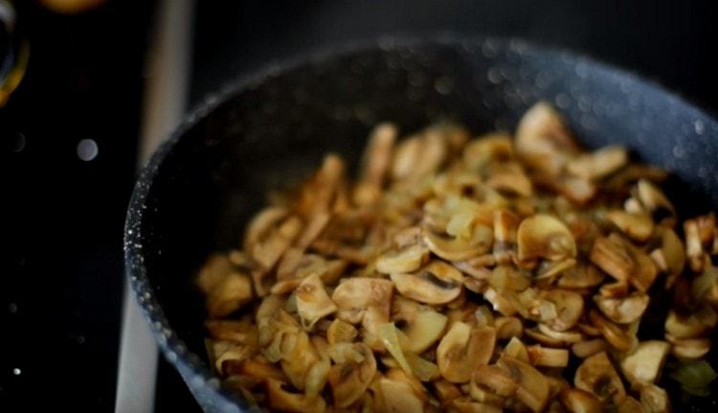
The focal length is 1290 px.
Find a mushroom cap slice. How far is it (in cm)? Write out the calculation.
Position in the image: (431, 284)
Opposite edges: (394, 285), (462, 282)
Span in pixels = √((462 - 394)² + (285 - 282)²) = 68 px
True span ≈ 2.4 cm
Distance = focal length × true span / span in pixels = 1290 × 2.4 / 68 = 45.5 cm
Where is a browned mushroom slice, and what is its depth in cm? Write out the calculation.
Position in the image: (375, 164)
Opposite edges: (363, 204), (388, 124)
Span in pixels = √((388 - 363)² + (204 - 124)²) = 84 px
True span ≈ 3.6 cm
Distance = focal length × true span / span in pixels = 1290 × 3.6 / 84 = 55.3 cm
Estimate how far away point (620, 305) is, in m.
0.459
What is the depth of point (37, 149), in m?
0.568
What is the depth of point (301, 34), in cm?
68.3
